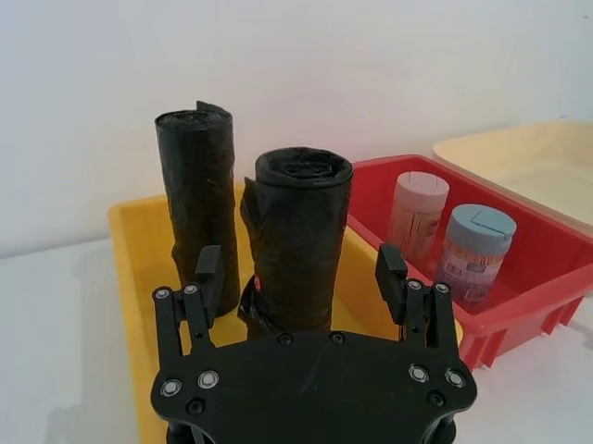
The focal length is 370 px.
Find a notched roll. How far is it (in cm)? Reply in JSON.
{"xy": [196, 185], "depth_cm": 23.1}
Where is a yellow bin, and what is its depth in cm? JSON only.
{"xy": [131, 278], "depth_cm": 23.7}
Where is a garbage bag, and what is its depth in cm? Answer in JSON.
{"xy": [296, 213], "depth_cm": 16.2}
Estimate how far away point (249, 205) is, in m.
0.172
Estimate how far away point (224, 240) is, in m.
0.264
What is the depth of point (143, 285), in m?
0.332
